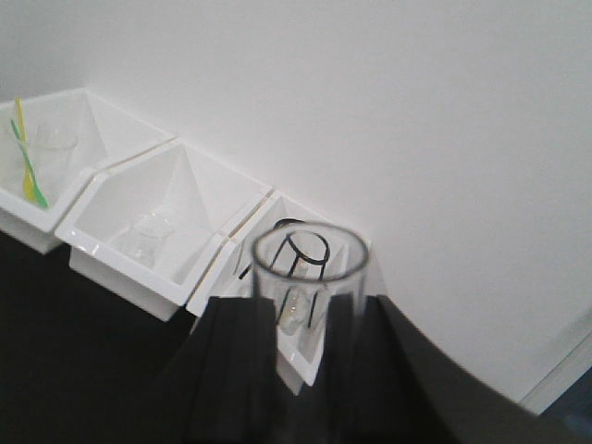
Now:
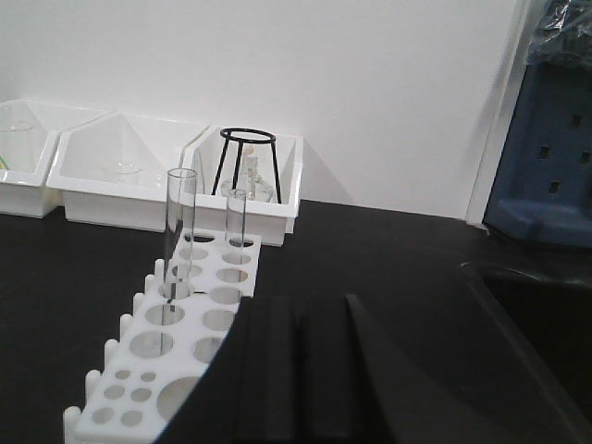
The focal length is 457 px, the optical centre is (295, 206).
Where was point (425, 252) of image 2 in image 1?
out of view
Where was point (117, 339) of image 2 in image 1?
out of view
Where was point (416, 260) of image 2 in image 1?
out of view
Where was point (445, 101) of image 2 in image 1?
[557, 273]
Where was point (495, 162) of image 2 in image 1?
[586, 363]
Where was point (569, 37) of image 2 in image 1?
out of view
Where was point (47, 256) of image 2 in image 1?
[18, 332]
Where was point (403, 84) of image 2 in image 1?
[514, 235]
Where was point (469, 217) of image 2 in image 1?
[526, 406]
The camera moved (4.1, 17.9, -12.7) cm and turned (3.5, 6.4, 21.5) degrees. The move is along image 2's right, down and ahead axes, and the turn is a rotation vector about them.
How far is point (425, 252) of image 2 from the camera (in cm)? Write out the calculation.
Same point in image 1: out of view, so can't triangulate
Depth by eye ~ 66.6 cm
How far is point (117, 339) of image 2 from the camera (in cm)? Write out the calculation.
Same point in image 1: out of view, so can't triangulate
Depth by eye ~ 40.0 cm
